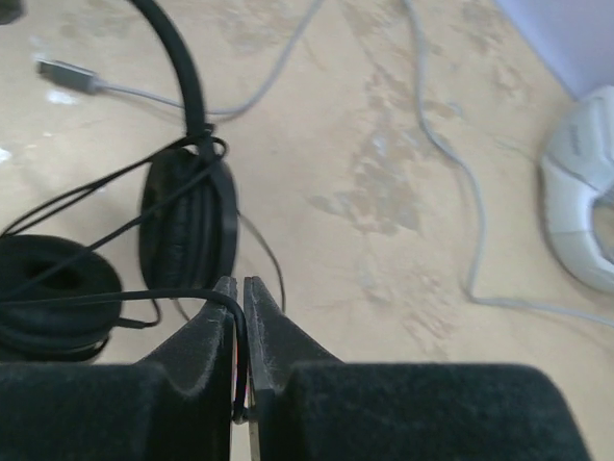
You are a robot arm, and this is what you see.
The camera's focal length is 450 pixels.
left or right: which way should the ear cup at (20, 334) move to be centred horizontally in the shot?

right

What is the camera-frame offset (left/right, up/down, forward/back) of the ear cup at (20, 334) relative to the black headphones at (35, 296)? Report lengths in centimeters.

left 0.1 centimeters, down 1.5 centimeters, back 1.2 centimeters

